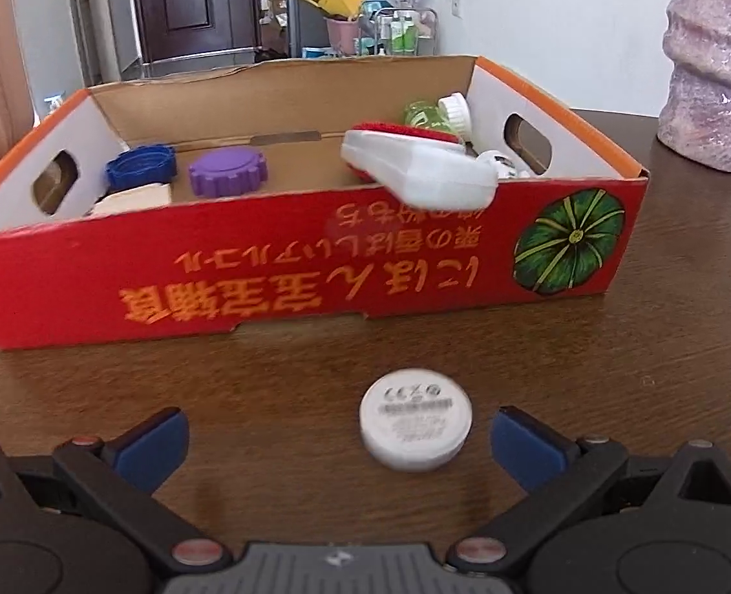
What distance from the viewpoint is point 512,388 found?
0.191m

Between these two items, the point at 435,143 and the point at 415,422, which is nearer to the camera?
the point at 435,143

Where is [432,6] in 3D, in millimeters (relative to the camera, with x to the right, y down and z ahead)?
(284, -1178, 1700)

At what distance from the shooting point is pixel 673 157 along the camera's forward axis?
40.7 centimetres

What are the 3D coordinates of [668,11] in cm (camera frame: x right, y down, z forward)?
(31.8, -29.1, 36.1)

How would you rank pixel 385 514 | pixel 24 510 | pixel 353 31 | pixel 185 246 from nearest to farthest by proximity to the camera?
pixel 24 510 → pixel 385 514 → pixel 185 246 → pixel 353 31

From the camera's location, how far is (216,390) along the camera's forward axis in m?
0.188

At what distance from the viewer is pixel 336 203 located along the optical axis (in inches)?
6.79

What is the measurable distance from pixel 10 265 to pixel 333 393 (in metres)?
0.147

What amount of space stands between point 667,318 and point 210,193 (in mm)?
287

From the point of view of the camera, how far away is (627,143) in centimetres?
42.1

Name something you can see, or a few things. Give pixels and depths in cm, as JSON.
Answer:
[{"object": "red cardboard box", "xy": [280, 276], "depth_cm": 19.2}, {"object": "white round lid", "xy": [415, 419], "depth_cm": 16.9}]

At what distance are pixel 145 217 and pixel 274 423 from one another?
3.58 inches

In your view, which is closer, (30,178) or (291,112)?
(30,178)

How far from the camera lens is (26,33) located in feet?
5.954

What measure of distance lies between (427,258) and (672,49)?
0.402 metres

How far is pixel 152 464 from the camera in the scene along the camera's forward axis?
0.109 m

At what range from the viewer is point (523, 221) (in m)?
0.193
